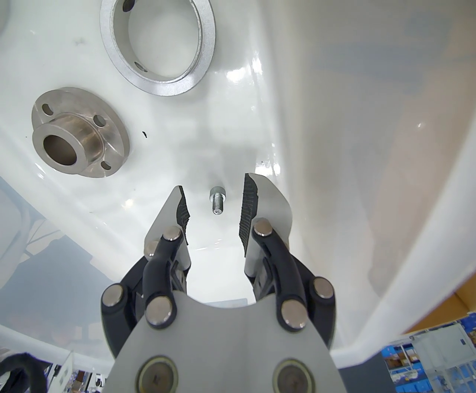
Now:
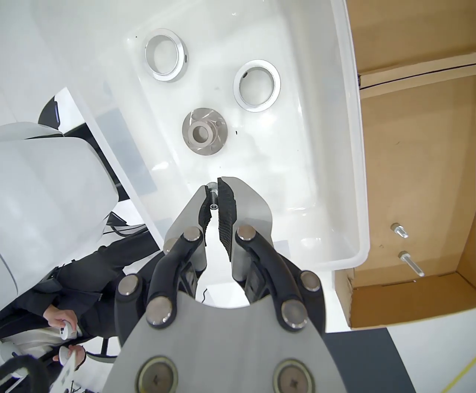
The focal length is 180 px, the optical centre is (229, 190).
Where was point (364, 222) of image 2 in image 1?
[375, 340]
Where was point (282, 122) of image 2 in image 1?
[232, 112]
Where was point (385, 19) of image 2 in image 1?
out of view
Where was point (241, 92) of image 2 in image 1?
[135, 46]
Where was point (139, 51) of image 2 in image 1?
out of view
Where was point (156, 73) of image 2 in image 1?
out of view
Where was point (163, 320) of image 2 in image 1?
on the gripper
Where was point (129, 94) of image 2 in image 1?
out of view
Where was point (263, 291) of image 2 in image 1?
on the gripper
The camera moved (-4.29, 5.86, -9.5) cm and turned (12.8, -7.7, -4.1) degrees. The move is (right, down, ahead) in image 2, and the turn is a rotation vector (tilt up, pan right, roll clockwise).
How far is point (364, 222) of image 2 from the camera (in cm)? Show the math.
In image 1: (375, 340)
Lens distortion: too large to triangulate
Estimated depth ≈ 14.1 cm
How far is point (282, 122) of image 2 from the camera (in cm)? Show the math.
In image 1: (232, 112)
Lens distortion: small
Corrected for the turn = (232, 112) rotated by (-12.8, 7.7, 4.1) degrees = (259, 157)
Disparity in y = 157 − 122 = 35 px
Pixels from centre = 157 − 190 = -33 px
Depth = (focal length × move down − pixels from centre × move ahead) / disparity = (180 × 5.86 − (-33) × (-9.5)) / 35 = (1054.8 − 313.5) / 35 = 741.3 / 35 = 21.2 cm
